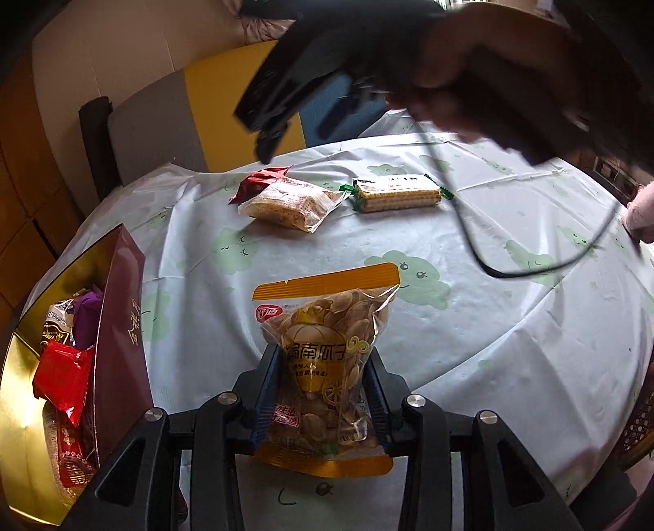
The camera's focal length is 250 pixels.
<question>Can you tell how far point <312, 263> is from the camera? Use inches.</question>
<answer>7.4 inches</answer>
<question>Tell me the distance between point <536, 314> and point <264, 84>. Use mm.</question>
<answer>217 millimeters</answer>
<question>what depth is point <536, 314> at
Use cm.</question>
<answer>12.4 centimeters</answer>
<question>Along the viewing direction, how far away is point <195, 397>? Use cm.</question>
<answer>12.4 centimeters</answer>
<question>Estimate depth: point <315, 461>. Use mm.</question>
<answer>82 millimeters</answer>
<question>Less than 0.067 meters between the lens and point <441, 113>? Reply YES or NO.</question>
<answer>NO</answer>
